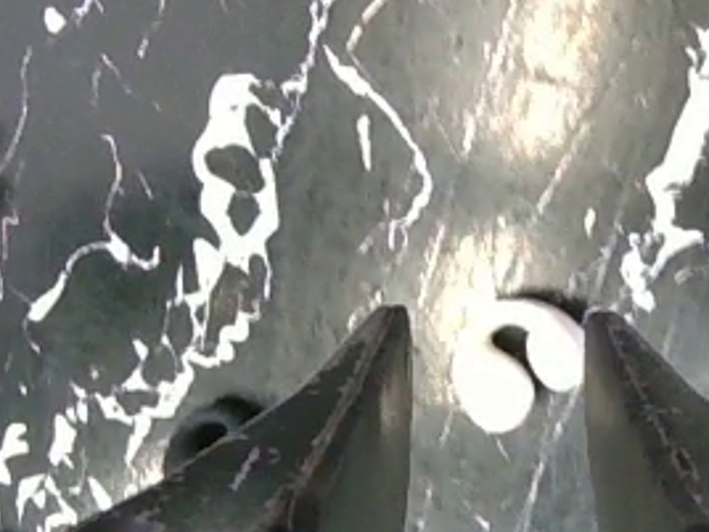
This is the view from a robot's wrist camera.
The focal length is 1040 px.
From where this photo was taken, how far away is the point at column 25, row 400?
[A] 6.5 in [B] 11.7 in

[B] 11.7 in

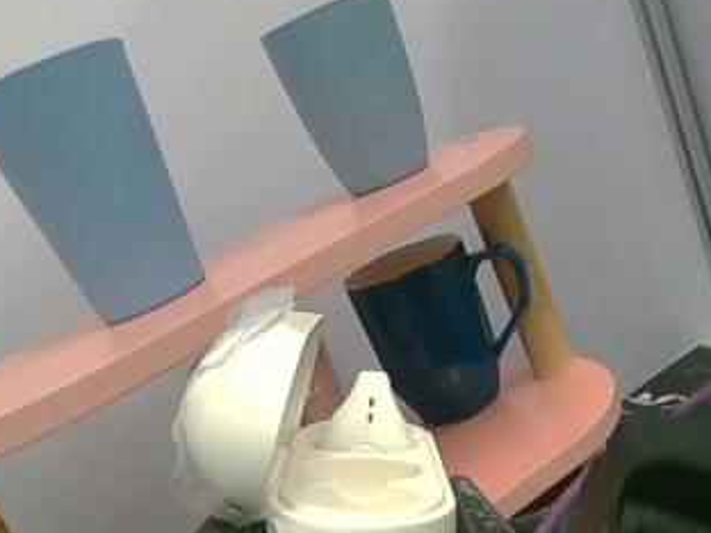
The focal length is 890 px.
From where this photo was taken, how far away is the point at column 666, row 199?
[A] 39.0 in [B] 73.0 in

[A] 39.0 in

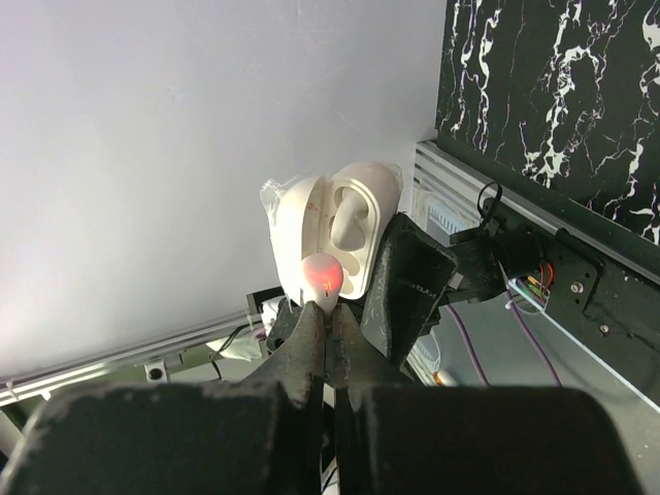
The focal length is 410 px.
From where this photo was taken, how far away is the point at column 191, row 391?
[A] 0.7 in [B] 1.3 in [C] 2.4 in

[B] 1.3 in

